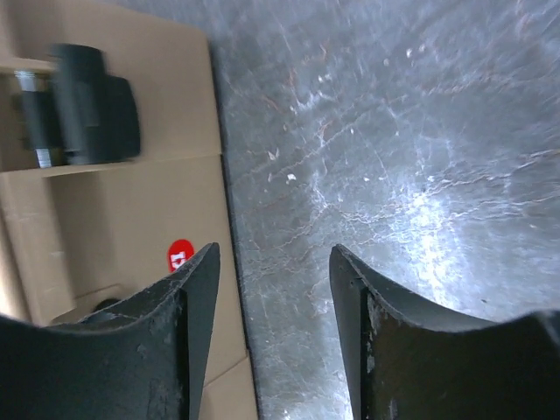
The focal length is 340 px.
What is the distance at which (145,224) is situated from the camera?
0.823 ft

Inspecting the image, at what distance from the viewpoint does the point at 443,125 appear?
0.187 metres

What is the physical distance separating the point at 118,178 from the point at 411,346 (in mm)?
222

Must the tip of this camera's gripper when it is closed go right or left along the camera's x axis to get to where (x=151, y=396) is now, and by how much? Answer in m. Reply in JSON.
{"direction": "left", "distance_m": 0.024}

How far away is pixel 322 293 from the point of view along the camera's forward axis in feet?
0.892

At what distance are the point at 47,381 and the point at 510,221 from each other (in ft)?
0.656

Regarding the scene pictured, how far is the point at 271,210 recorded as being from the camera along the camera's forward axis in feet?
0.954

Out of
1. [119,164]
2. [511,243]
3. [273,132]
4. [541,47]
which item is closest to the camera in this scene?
[541,47]

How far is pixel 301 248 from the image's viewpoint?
27.7cm

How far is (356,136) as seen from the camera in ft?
0.734

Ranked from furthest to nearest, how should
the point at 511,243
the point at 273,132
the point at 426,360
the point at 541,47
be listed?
the point at 273,132
the point at 511,243
the point at 541,47
the point at 426,360

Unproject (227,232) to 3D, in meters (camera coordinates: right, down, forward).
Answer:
(-0.048, 0.020, 0.324)

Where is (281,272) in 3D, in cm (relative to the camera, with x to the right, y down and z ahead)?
(0.2, 5.3, 29.9)

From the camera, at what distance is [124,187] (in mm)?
236

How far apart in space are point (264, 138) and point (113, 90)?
11.7 cm

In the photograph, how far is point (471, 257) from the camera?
0.192m

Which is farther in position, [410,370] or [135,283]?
[135,283]

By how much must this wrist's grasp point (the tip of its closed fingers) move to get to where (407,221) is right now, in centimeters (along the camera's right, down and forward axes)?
(8.2, -1.1, 6.3)

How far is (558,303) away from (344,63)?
178 mm

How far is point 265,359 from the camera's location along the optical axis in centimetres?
33.9

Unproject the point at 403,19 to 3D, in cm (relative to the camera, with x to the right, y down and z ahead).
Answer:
(7.0, -10.7, 19.0)

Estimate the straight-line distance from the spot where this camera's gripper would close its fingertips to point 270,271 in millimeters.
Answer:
162

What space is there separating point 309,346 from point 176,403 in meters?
0.224

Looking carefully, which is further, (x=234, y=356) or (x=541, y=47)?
(x=234, y=356)

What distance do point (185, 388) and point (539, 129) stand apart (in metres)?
0.185

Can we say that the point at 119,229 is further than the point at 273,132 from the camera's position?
No

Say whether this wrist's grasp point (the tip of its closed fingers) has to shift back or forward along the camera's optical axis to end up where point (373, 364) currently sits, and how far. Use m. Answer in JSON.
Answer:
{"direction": "back", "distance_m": 0.063}
